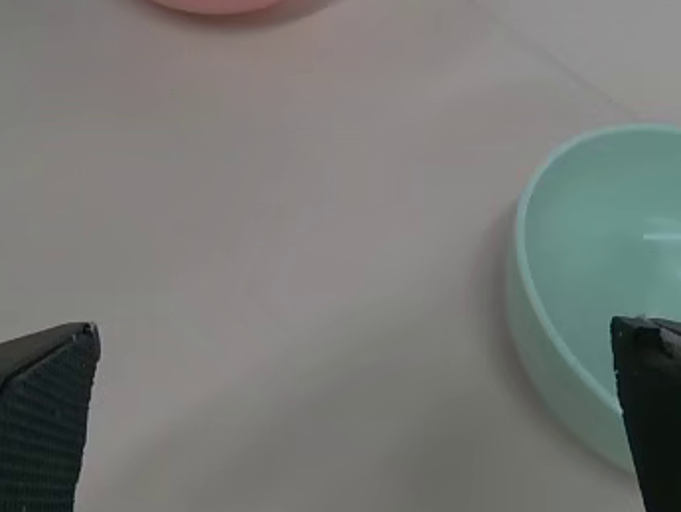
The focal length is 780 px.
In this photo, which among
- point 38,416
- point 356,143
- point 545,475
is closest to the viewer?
point 38,416

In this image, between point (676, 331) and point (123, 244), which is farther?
point (123, 244)

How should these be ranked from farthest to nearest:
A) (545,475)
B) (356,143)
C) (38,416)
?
(356,143)
(545,475)
(38,416)

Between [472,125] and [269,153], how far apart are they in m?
0.099

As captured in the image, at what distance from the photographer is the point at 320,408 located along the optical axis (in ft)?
0.846

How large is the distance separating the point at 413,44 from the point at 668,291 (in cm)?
16.8

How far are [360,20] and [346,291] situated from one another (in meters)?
0.162

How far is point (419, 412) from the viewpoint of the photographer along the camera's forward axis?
26.4 centimetres

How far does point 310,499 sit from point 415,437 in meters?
0.042

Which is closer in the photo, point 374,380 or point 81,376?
point 81,376

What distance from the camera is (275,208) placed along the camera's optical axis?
303 millimetres

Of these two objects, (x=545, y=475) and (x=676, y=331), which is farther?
(x=545, y=475)

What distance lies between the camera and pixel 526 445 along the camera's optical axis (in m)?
0.264

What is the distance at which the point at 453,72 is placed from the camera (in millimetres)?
378

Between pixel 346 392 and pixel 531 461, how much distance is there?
6.5 cm

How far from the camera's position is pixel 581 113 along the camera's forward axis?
0.381m

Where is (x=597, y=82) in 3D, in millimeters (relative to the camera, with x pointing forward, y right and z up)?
(399, 129, 88)

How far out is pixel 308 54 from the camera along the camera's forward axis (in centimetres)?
36.0

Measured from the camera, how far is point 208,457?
0.239m

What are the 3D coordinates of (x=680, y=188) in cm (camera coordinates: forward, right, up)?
(30.2, 12.8, 2.5)

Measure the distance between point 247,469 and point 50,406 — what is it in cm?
16.4

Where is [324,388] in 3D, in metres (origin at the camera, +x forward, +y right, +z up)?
(0.263, -0.006, -0.045)

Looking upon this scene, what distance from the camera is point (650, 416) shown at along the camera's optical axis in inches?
3.65
